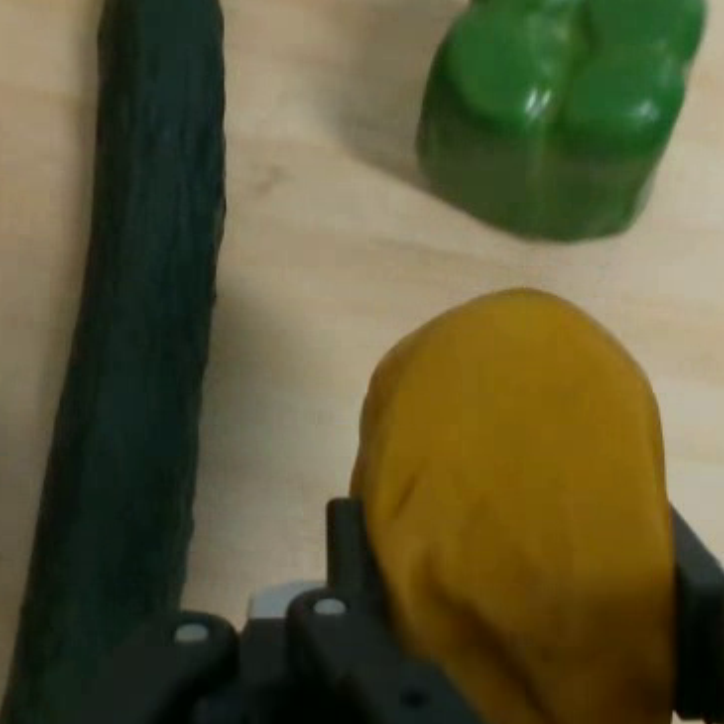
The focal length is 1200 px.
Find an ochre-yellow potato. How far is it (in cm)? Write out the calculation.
Pixel: (524, 504)
Edge pixels: (385, 589), (665, 482)
Apparent size = √((665 - 385)² + (589 - 482)²) = 300 px
Physical size ≈ 4.2 cm
Distance from the camera = focal length · physical size / apparent size = 1200 · 4.2 / 300 = 16.8 cm
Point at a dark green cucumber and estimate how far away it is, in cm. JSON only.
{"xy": [135, 365], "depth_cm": 29.6}
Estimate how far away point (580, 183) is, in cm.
30.2
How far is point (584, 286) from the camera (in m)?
0.35
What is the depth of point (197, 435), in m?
0.31
